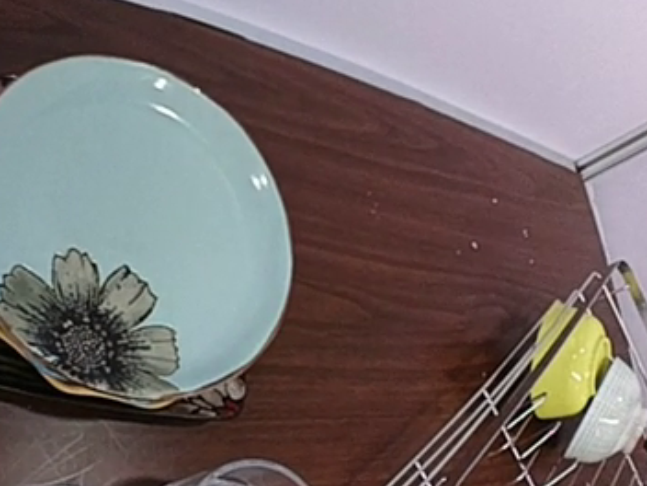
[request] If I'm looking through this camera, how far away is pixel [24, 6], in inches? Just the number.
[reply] 15.5
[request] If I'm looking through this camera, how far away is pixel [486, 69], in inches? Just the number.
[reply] 26.3
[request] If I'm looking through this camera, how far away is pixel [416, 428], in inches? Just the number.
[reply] 18.8
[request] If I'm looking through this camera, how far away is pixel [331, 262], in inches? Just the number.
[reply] 19.2
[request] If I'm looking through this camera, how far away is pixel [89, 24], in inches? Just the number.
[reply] 16.7
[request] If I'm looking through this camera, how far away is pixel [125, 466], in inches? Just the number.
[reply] 12.8
